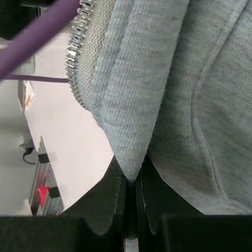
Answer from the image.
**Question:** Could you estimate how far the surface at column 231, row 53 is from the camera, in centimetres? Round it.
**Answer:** About 12 centimetres.

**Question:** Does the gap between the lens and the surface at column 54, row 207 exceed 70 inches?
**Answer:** No.

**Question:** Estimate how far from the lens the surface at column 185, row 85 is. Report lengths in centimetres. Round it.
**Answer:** About 12 centimetres.

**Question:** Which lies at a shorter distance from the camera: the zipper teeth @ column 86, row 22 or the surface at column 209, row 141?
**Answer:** The zipper teeth @ column 86, row 22.

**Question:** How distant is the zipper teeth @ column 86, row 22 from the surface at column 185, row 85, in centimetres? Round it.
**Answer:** About 4 centimetres.

